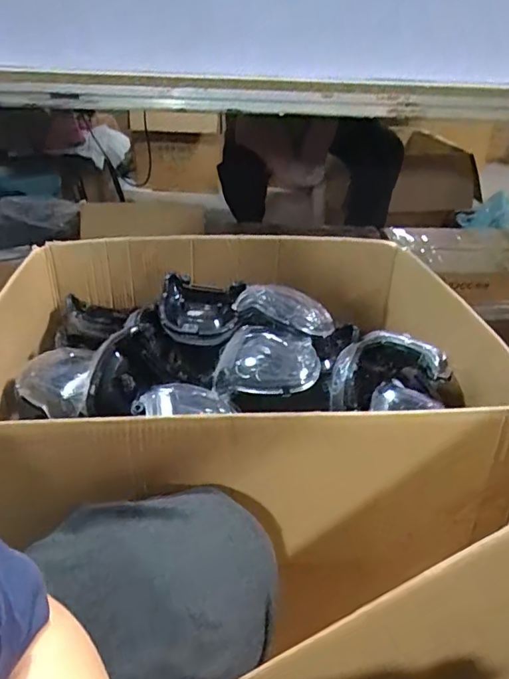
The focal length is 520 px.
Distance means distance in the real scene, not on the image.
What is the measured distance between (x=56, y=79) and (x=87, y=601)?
707 mm

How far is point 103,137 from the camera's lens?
1.768 m

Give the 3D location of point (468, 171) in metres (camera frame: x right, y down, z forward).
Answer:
(0.688, -0.539, 1.674)

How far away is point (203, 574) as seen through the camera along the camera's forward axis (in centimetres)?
43.7

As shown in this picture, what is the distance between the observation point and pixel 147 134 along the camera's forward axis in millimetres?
1978

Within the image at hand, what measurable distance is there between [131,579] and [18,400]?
0.348 metres

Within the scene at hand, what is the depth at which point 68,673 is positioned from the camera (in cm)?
28.2

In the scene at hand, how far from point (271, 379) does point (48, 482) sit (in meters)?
0.286

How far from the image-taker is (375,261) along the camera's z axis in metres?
0.884

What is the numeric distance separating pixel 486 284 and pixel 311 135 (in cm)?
70.4

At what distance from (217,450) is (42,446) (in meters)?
0.171

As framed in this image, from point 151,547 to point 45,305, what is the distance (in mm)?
645

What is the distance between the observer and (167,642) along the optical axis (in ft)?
1.299

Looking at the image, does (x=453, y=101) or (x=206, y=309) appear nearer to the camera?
(x=206, y=309)

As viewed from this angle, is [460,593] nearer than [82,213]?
Yes

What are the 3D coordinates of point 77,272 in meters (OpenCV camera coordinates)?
(-0.310, -0.118, 0.912)

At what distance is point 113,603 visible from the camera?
39.9cm

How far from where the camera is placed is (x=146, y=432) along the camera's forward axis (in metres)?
0.518

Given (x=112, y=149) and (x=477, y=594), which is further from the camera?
(x=112, y=149)

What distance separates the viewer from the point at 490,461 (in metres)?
0.564

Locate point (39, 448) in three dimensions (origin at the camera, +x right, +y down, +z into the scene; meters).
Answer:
(-0.210, 0.106, 0.510)

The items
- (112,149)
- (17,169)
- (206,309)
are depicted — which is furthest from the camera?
(112,149)

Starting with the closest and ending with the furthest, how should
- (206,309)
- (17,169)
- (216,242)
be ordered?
(206,309), (216,242), (17,169)
